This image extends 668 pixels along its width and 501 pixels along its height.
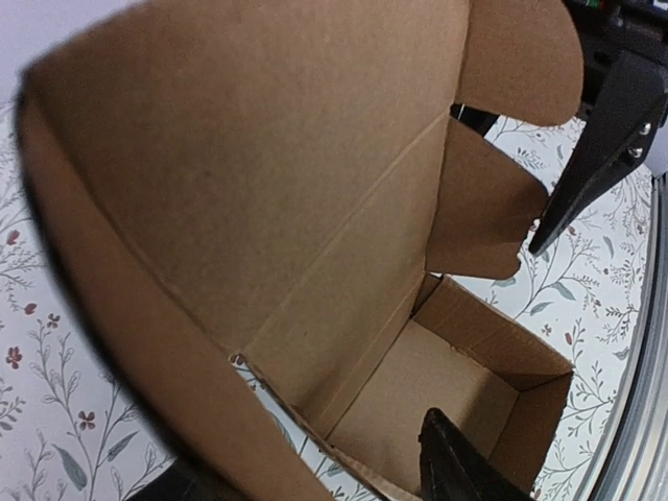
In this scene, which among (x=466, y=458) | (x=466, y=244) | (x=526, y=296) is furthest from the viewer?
(x=526, y=296)

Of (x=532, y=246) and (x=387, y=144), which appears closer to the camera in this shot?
(x=387, y=144)

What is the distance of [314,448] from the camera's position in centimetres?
19.0

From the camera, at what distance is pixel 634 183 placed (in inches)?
14.71

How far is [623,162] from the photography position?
112 mm

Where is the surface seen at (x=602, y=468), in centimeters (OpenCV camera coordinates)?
(22.4, 18.4, 19.4)

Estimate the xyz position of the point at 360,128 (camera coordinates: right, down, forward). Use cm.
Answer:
(0.7, -2.6, 7.7)

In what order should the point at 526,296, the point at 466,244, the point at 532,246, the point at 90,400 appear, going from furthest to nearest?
1. the point at 526,296
2. the point at 90,400
3. the point at 466,244
4. the point at 532,246

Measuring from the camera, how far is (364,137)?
7.9 cm

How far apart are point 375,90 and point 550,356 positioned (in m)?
0.189

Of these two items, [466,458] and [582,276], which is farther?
[582,276]

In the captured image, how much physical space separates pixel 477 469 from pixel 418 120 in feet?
0.298

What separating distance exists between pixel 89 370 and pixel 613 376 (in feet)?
1.355

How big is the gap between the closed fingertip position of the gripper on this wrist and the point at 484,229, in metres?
0.101

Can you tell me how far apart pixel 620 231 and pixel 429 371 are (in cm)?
30.5

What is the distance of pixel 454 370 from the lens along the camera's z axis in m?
0.223

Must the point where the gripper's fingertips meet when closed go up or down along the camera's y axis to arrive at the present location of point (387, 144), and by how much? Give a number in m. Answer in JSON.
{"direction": "up", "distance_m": 0.079}

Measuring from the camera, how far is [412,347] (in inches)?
8.96

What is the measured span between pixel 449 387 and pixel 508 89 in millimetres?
189

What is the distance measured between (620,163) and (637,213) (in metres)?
0.360

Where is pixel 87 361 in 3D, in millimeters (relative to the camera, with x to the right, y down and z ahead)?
(-161, 77, 190)

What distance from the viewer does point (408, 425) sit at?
202 millimetres

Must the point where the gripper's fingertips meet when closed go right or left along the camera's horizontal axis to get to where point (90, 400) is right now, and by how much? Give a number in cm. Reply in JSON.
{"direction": "left", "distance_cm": 15.5}

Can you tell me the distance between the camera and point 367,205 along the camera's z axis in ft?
0.318

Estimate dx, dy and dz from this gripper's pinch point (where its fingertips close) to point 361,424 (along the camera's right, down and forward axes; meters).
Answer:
(0.018, 0.057, 0.106)

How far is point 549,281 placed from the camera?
0.270m

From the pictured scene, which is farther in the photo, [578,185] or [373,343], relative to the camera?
[373,343]
